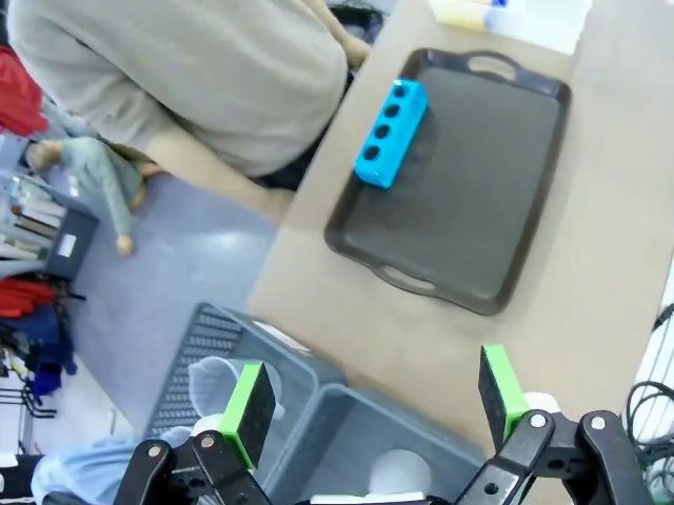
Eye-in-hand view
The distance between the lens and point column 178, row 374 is 52.6 centimeters.
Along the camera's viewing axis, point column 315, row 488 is 51.0 centimeters out.
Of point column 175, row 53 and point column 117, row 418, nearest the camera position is point column 175, row 53.
